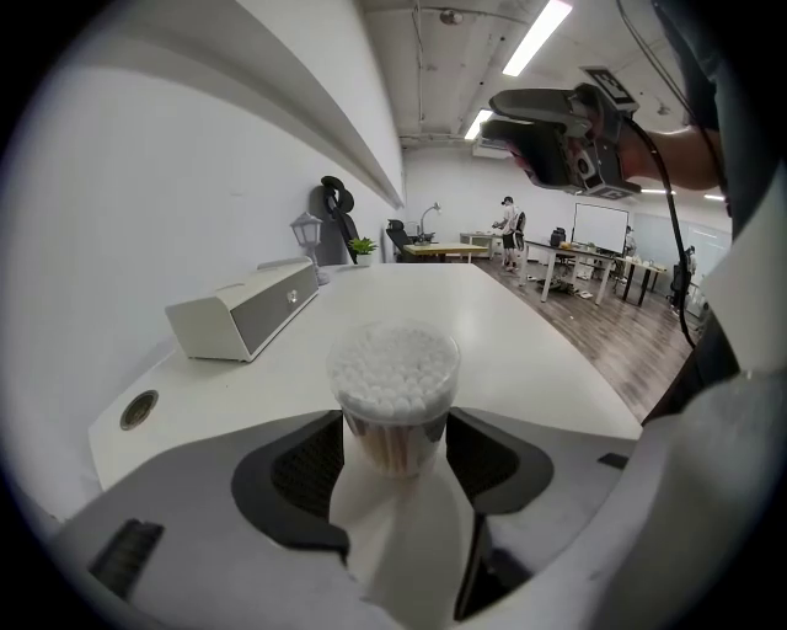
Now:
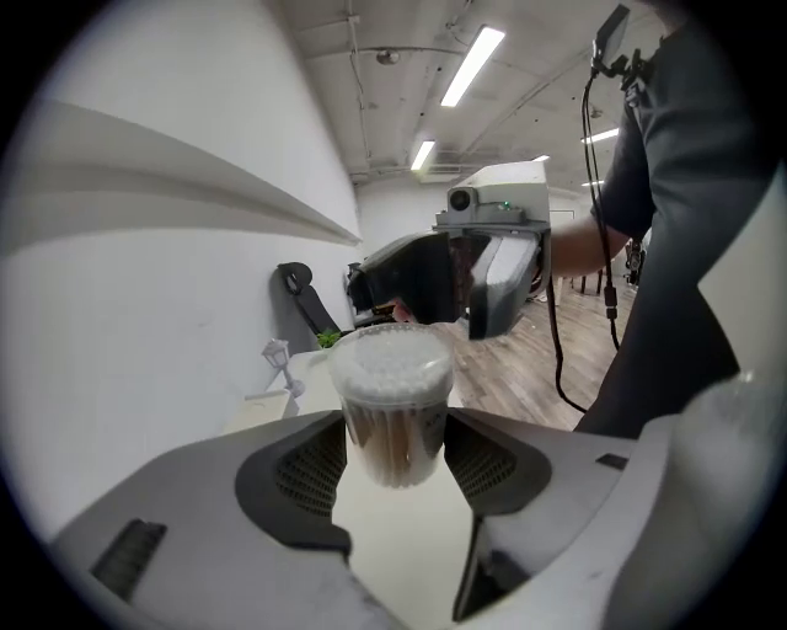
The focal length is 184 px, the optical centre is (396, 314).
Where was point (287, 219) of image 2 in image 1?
[336, 148]
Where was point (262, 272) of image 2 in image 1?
[304, 183]
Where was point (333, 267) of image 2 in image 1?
[373, 218]
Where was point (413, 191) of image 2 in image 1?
[464, 163]
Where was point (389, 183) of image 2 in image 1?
[439, 152]
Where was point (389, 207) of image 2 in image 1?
[436, 175]
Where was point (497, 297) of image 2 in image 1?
moved
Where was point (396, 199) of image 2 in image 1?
[445, 169]
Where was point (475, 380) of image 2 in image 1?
hidden
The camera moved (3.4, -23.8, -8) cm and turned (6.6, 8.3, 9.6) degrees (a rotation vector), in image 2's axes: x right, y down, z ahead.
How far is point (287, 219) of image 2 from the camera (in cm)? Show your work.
Match in image 1: (336, 148)
Lens distortion: too large to triangulate
Depth ≈ 102.7 cm
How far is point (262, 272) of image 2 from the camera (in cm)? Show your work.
Match in image 1: (304, 183)
Lens distortion: too large to triangulate
Depth ≈ 74.3 cm
